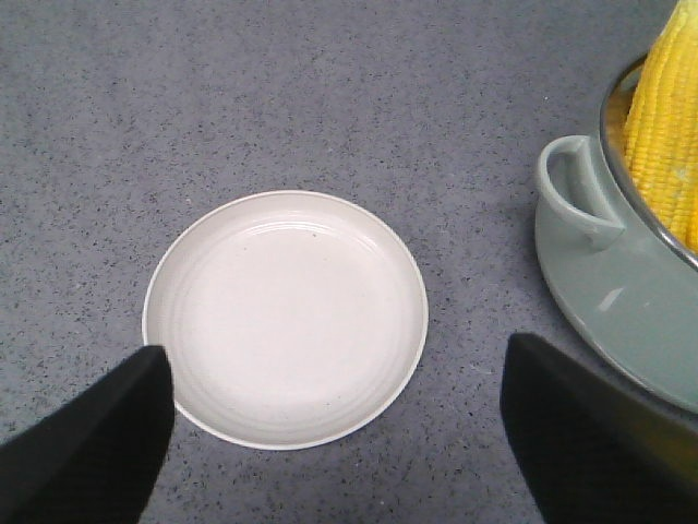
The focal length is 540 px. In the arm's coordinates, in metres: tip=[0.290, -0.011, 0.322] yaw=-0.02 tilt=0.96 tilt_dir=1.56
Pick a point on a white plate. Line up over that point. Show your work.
White plate: pixel (284, 317)
Going straight down, the gripper lands at: (324, 518)
Error right in the picture: about -0.030 m
Error up in the picture: about 0.127 m
Picture right, in the arm's axes = (cos(yaw), sin(yaw)) = (cos(-0.02), sin(-0.02)) = (1.000, -0.020)
Picture up, in the arm's axes = (-sin(yaw), cos(yaw)) = (0.020, 1.000)
Move = error right * picture right + error up * picture up = -0.030 * (1.000, -0.020) + 0.127 * (0.020, 1.000) = (-0.027, 0.128) m
Target = tip + move = (0.290, -0.011) + (-0.027, 0.128) = (0.263, 0.117) m
Distance to move = sqrt((-0.027)^2 + 0.128^2) = 0.131 m
Already lined up (within 0.02 m)? 0.131 >= 0.02, so no
